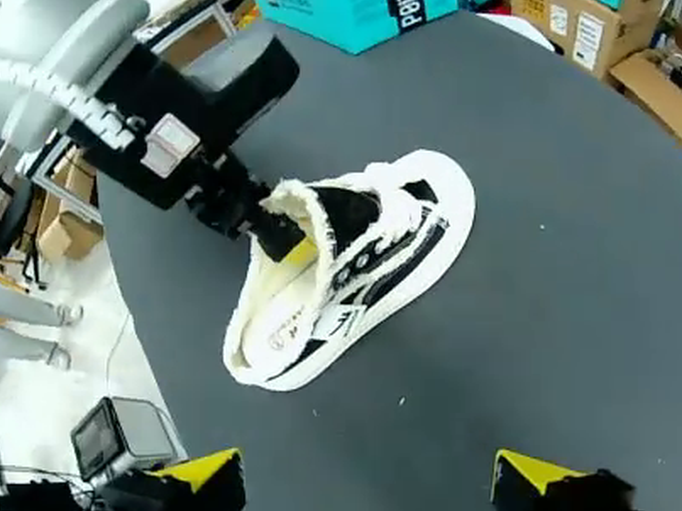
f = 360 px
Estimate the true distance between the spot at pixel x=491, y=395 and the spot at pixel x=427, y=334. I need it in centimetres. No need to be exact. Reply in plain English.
About 7 cm, straight-line.

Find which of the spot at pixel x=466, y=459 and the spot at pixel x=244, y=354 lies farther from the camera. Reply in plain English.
Looks like the spot at pixel x=244, y=354.

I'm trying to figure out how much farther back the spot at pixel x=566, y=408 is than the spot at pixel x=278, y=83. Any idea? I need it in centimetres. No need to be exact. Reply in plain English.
5 cm.

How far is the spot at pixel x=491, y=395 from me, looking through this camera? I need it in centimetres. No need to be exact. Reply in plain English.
The spot at pixel x=491, y=395 sits about 25 cm away.

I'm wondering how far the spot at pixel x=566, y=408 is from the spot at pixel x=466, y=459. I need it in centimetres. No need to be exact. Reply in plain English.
About 9 cm, straight-line.

